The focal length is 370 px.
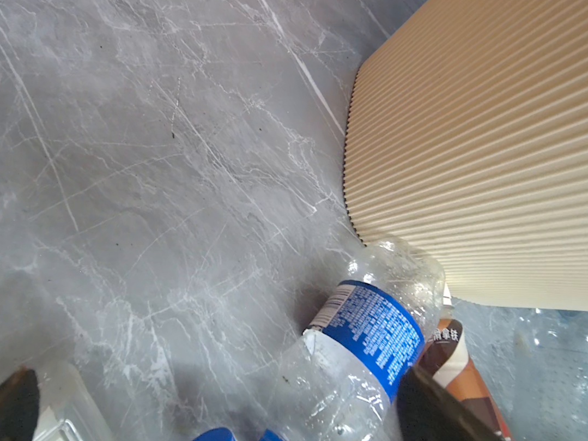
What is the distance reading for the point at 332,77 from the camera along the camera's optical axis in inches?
12.97

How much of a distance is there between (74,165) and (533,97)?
0.242m

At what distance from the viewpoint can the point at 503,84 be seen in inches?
8.09

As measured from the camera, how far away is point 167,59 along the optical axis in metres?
0.245

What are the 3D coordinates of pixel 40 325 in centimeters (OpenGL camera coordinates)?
(-13.4, -5.3, -17.7)

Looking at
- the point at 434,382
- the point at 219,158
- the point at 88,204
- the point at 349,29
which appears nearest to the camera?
the point at 434,382

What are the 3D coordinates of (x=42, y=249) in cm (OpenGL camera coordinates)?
(-13.9, -1.6, -18.2)

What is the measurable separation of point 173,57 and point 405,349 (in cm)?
23.3

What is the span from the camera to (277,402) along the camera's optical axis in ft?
0.803

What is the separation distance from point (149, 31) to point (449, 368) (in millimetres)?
299

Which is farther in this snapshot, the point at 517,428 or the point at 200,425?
the point at 517,428

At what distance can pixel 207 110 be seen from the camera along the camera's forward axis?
0.838ft

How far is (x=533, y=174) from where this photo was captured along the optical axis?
7.86 inches

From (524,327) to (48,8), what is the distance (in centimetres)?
45.2

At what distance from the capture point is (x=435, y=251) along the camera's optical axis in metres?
0.270

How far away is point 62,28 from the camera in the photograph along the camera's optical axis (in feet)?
0.680

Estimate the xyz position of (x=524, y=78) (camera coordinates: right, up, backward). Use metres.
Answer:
(0.107, 0.065, -0.197)

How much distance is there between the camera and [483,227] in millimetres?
233

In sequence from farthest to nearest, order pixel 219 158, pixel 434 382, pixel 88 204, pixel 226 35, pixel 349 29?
1. pixel 349 29
2. pixel 226 35
3. pixel 219 158
4. pixel 88 204
5. pixel 434 382

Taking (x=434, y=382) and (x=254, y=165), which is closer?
(x=434, y=382)

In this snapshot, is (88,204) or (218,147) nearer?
(88,204)

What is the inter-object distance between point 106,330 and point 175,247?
0.193 ft

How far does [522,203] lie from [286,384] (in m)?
0.163
